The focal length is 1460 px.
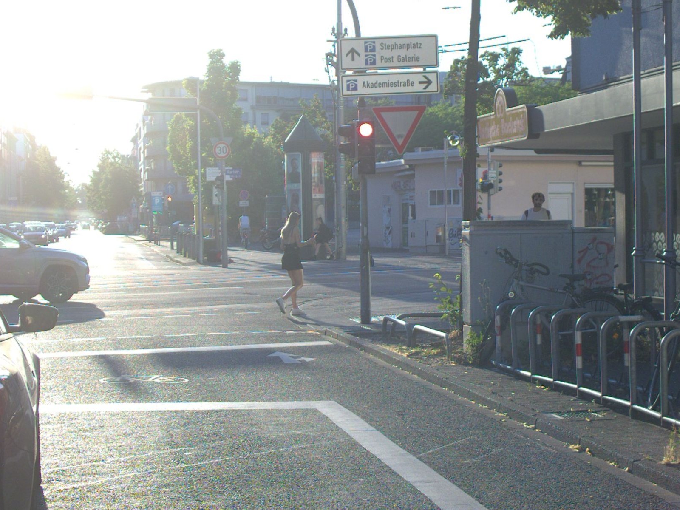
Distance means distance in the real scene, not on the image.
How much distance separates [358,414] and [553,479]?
313 centimetres

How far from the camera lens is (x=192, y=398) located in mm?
13096

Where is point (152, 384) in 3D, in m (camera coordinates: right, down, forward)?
(-1.82, 1.25, 14.15)

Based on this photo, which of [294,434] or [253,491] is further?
[294,434]

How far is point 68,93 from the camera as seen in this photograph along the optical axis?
155ft

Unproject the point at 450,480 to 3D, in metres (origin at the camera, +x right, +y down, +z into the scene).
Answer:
(0.69, 1.39, 9.04)

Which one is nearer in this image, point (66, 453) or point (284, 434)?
point (66, 453)

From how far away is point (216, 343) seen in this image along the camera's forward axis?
1922cm

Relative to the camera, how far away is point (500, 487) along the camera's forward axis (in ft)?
28.9

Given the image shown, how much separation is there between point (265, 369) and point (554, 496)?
300 inches

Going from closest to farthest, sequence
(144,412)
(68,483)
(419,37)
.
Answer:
(68,483) < (144,412) < (419,37)

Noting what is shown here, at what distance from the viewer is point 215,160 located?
5967cm

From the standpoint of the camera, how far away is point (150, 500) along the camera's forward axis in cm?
815

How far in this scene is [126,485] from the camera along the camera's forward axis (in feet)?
28.2

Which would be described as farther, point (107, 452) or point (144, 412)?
point (144, 412)

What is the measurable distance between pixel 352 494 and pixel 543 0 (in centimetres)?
887

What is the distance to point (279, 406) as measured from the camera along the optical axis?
1253 centimetres

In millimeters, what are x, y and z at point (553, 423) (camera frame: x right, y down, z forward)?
(1642, 1285, 11202)

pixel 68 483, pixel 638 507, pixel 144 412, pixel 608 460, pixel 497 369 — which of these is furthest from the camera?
pixel 497 369

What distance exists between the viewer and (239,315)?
24.6 m

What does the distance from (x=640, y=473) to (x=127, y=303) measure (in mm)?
19749

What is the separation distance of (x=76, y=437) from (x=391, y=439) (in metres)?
2.31

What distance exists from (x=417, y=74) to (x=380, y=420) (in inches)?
437
